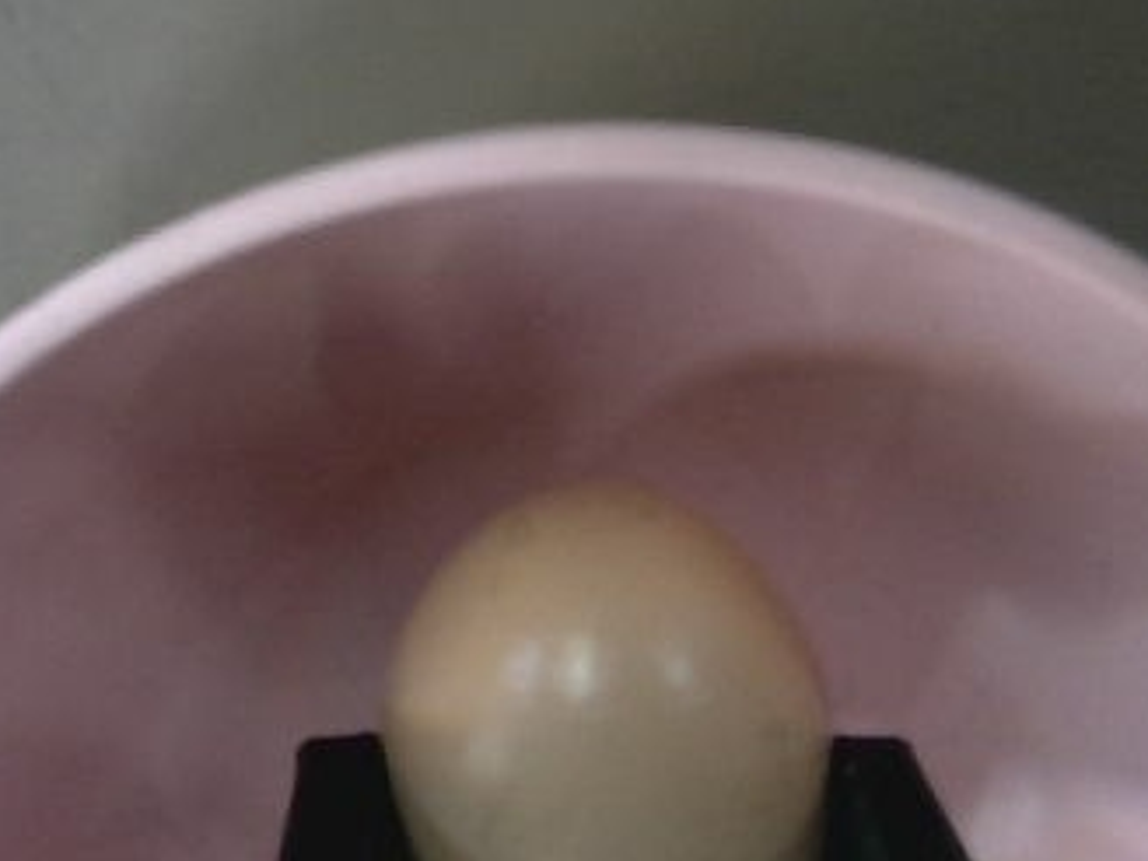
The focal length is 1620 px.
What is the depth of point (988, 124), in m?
0.16
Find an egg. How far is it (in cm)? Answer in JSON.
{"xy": [600, 754], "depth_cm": 13.6}
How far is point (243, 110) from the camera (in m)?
0.16
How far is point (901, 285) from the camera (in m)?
0.12
